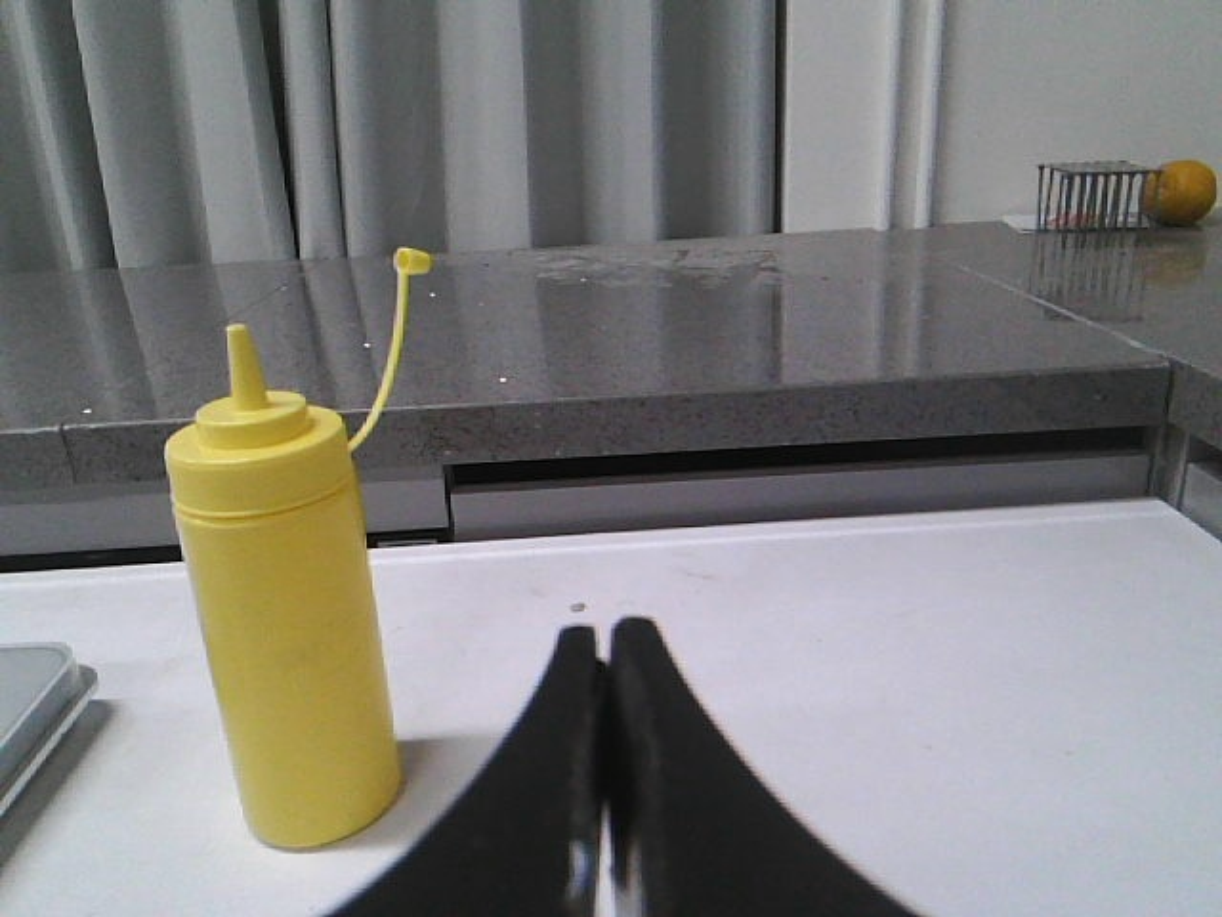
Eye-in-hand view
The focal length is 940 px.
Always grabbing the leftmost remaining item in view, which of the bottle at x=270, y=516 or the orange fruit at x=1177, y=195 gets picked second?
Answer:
the orange fruit
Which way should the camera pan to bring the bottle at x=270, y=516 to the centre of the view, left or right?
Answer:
left
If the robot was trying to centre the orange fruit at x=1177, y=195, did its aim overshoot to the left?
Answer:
yes
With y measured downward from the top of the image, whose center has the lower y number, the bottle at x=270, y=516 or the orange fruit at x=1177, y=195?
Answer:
the orange fruit
